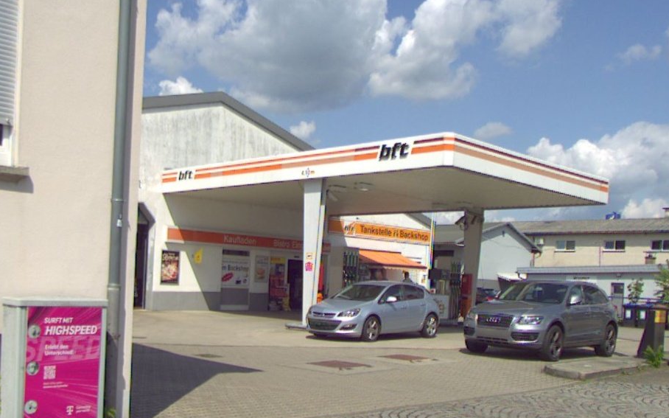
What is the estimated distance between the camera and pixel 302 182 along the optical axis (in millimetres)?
22955

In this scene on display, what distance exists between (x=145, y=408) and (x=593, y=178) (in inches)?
779

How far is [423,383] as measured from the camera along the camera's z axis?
11.0 m

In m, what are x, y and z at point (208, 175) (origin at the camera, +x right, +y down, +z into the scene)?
(-4.28, -1.12, 24.61)

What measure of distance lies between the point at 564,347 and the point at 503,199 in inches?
427

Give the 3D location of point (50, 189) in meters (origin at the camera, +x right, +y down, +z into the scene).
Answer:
(-2.27, -0.17, 5.65)

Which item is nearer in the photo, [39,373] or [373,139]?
[39,373]

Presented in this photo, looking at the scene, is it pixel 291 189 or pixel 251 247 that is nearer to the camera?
pixel 291 189

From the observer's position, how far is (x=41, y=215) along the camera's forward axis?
18.3ft

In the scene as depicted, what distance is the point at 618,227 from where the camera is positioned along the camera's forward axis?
73.6 metres

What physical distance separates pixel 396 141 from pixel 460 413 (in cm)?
1188

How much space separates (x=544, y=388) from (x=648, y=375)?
3073 mm

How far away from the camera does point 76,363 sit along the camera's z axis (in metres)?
5.34

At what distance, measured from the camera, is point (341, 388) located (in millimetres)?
9773

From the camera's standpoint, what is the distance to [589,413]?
909 cm

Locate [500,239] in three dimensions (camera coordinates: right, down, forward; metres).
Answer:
(14.63, 2.80, 68.59)

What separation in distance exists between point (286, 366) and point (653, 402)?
543 centimetres

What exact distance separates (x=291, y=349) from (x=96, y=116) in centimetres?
977

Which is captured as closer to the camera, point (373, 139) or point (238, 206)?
point (373, 139)

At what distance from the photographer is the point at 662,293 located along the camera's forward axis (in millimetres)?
43493

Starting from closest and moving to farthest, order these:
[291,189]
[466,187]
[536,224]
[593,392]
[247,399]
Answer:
[247,399], [593,392], [466,187], [291,189], [536,224]

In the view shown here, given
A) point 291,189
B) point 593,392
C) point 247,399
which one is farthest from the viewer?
point 291,189

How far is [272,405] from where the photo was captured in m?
8.04
